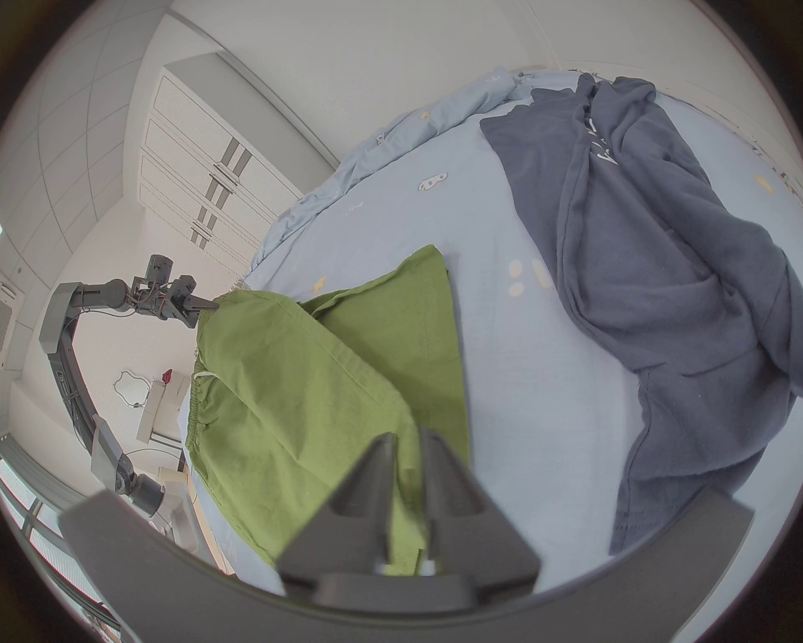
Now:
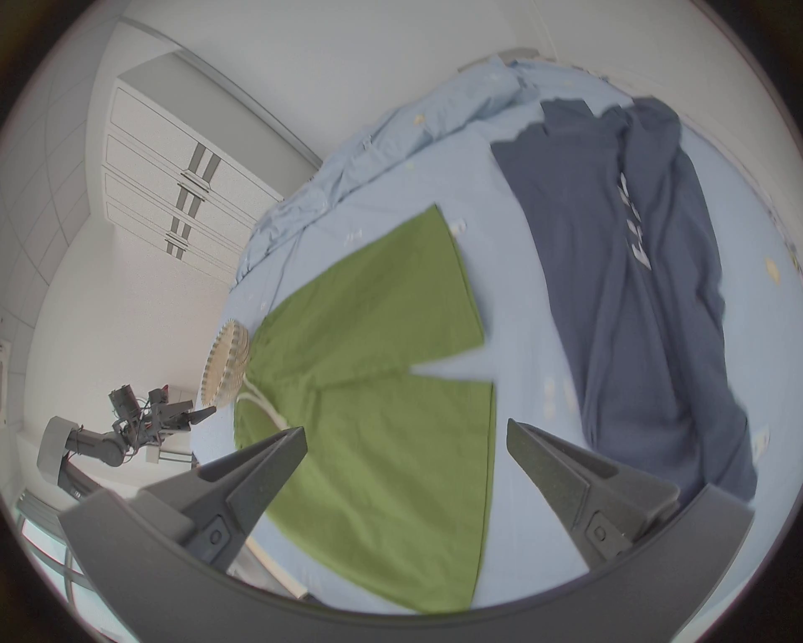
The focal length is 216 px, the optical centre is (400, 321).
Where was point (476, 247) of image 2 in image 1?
[452, 186]
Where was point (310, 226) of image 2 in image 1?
[322, 211]
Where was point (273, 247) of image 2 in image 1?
[288, 234]
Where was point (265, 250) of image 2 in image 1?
[281, 237]
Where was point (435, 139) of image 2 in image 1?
[439, 131]
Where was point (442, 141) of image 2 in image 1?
[445, 132]
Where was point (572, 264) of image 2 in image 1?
[537, 173]
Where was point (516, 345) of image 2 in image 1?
[479, 240]
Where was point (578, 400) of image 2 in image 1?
[551, 273]
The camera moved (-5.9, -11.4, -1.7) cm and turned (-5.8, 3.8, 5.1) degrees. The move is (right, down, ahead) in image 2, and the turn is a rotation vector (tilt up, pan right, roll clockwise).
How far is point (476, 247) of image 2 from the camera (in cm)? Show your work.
Same point in image 1: (452, 186)
Lens distortion: too large to triangulate
Depth by eye ≈ 25.3 cm
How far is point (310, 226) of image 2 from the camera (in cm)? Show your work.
Same point in image 1: (322, 211)
Lens distortion: too large to triangulate
Depth by eye ≈ 64.0 cm
